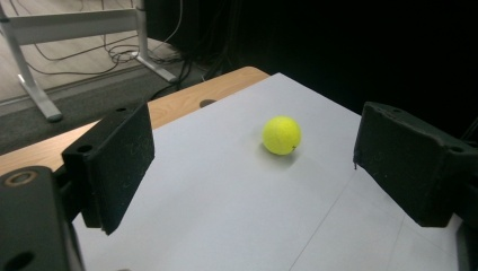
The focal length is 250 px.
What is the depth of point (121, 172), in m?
0.08
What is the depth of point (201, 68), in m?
2.07
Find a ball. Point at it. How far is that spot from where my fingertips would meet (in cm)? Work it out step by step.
Where the fingertips would meet: pixel (249, 124), depth ≈ 10.8 cm
Ball: pixel (281, 134), depth ≈ 39.3 cm
Forward = object depth - fingertip depth = 39.3 - 10.8 = 28.5 cm
Right of the fingertips ≈ 6.3 cm
Down from the fingertips ≈ 0.4 cm
Straight-line distance = √(forward² + right² + down²) = √(28.5² + 6.3² + 0.4²) = 29.2 cm
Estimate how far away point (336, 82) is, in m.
1.23
